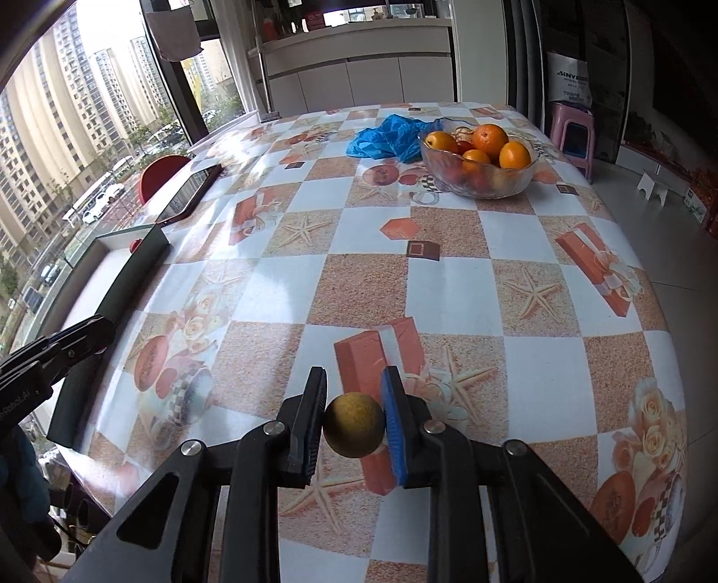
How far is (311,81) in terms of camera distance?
3.872ft

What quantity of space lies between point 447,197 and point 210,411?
27.3 centimetres

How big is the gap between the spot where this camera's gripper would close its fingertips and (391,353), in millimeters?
39

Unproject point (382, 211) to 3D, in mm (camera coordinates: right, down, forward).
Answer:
(28, -89, 244)

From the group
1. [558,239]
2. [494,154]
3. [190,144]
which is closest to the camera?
[558,239]

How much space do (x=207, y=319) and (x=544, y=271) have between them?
26.8 cm

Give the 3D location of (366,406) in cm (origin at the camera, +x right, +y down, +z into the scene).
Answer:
(0.5, 3.7, 9.8)

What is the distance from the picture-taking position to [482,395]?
0.134 m

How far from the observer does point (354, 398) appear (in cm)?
10.1

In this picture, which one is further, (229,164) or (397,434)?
(229,164)

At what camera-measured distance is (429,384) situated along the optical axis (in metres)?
0.145

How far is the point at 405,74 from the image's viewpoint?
1.076 m

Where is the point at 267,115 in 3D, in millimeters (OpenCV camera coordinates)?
(-469, -1056, 1200)

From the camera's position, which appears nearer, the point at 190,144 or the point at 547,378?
the point at 547,378

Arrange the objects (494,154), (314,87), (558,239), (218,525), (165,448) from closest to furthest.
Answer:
(218,525)
(165,448)
(558,239)
(494,154)
(314,87)

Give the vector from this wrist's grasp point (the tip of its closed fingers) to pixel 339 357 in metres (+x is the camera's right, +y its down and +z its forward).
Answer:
(-0.009, -0.006, 0.035)

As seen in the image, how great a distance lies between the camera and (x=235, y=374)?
16.8 cm

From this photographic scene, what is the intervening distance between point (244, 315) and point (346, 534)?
0.536 ft

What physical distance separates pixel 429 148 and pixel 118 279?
0.346 m

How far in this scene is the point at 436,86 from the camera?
1.100m

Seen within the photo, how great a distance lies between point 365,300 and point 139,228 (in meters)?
0.333

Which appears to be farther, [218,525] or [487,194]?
[487,194]

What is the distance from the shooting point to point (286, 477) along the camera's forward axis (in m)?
0.064

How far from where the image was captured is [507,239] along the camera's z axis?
19.8cm

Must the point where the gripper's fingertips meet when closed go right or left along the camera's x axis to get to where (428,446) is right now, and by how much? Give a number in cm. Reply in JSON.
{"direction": "right", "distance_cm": 2.1}

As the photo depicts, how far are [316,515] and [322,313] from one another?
12.6cm

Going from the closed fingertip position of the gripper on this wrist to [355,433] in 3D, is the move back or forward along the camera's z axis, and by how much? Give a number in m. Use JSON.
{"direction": "back", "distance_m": 0.037}
